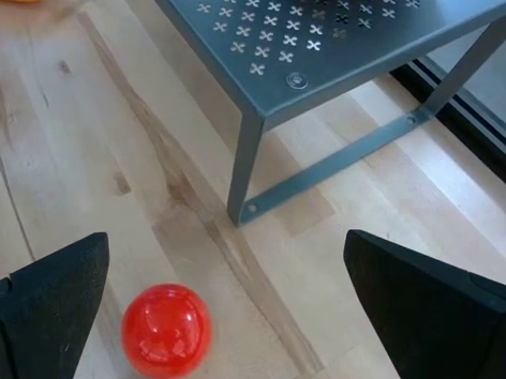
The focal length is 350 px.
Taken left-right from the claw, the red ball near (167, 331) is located 3.0 cm to the left.
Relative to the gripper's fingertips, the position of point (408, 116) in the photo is higher.
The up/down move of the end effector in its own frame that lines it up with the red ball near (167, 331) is 8.5 cm down.
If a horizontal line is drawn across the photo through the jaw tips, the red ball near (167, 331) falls below it.
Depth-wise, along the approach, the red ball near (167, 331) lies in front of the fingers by 5.8 cm.
